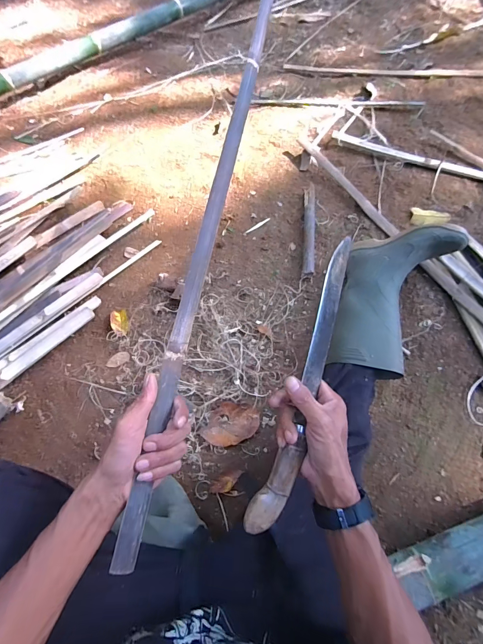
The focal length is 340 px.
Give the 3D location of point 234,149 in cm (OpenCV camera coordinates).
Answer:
(-1.0, -23.3, 45.6)

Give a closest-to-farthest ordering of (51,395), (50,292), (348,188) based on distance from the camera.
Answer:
(51,395) → (50,292) → (348,188)

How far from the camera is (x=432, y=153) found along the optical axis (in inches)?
43.62

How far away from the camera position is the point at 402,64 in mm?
1399

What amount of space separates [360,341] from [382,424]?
0.648ft

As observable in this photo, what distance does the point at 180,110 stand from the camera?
1273mm

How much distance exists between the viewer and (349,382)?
67.0cm

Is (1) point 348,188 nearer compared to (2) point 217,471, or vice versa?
(2) point 217,471

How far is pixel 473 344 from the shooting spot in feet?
2.69

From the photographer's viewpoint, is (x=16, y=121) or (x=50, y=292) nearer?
(x=50, y=292)

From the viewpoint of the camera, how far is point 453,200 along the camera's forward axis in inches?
40.25

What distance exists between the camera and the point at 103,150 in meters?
1.19

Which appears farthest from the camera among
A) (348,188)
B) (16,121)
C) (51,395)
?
(16,121)

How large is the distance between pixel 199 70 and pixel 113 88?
358 millimetres

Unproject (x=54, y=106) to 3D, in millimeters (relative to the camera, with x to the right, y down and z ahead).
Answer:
(-738, -849, 1327)

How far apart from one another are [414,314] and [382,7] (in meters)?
1.68

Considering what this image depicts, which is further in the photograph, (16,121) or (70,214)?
(16,121)

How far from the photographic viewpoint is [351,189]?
1014 millimetres

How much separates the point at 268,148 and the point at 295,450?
1070 mm

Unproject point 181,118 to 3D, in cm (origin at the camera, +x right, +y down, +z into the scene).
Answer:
(-22.5, -75.4, 125.3)

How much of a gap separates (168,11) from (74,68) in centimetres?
47.4

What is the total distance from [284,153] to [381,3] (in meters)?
1.18

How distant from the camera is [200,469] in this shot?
2.352 ft
